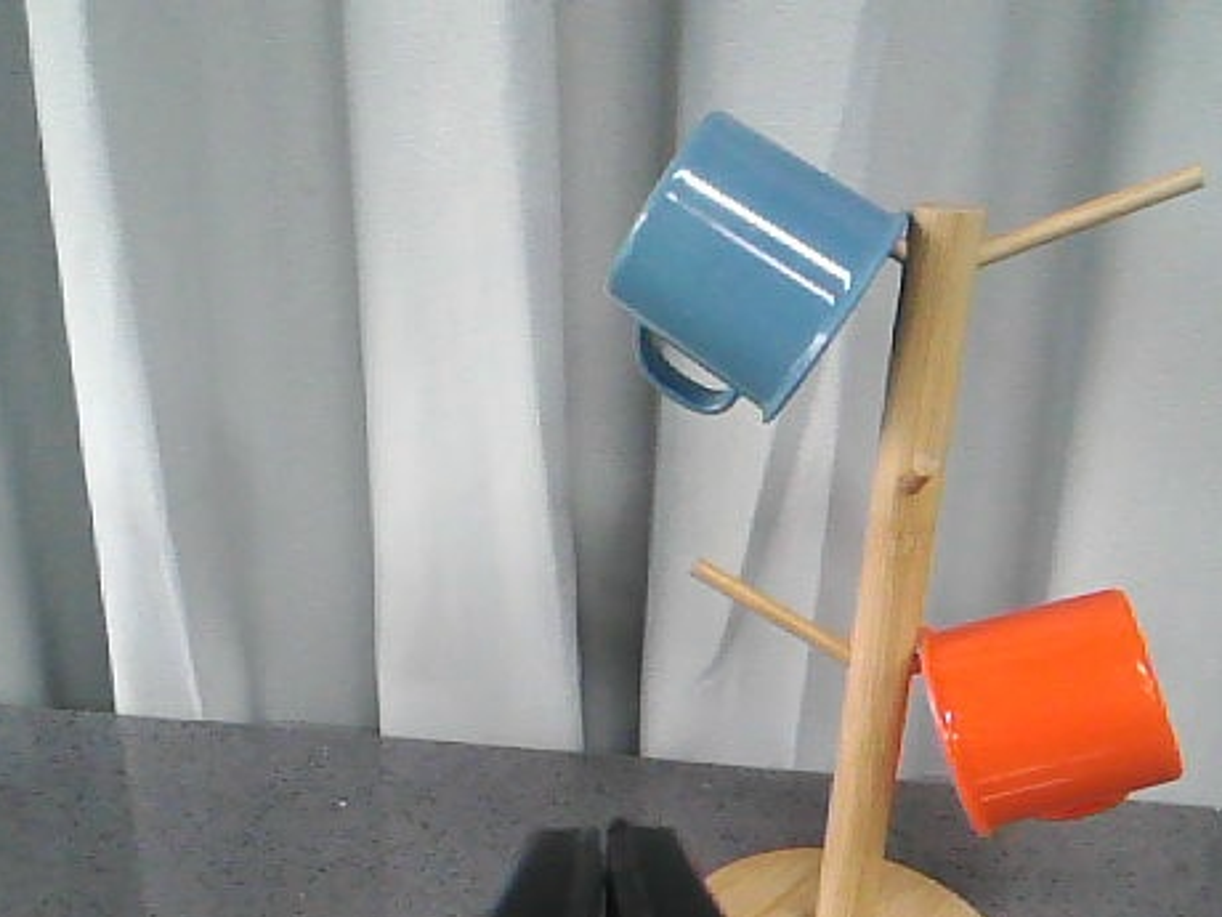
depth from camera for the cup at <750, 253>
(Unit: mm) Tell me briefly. Maybe 374 mm.
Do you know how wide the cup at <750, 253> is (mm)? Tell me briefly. Around 66 mm, I'd say.
